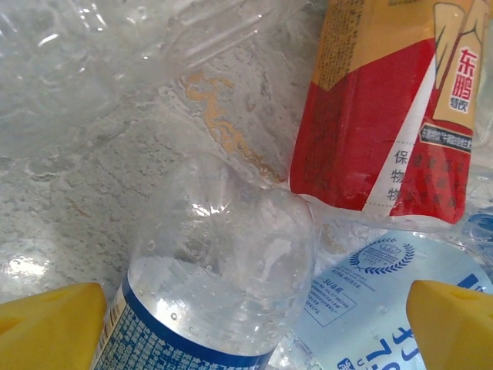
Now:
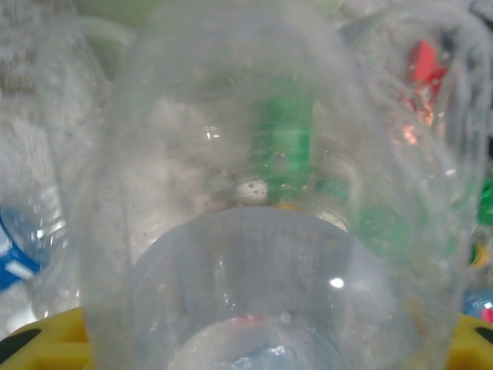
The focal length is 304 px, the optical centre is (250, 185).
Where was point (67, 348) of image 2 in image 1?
on the gripper
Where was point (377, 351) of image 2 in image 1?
on the gripper
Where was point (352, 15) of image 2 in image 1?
out of view
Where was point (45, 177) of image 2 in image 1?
out of view
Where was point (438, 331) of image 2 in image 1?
on the gripper
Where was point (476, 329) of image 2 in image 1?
on the gripper
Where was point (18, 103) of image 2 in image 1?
out of view
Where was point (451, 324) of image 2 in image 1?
on the gripper
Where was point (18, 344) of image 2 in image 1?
on the gripper
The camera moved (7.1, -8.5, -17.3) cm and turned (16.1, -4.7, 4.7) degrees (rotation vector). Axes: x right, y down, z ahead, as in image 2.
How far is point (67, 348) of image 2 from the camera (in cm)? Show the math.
Same point in image 1: it moves with the camera, so can't triangulate
Depth by eye ≈ 5.8 cm
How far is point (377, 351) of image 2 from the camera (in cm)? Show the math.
Same point in image 1: it moves with the camera, so can't triangulate
Depth by eye ≈ 6.2 cm
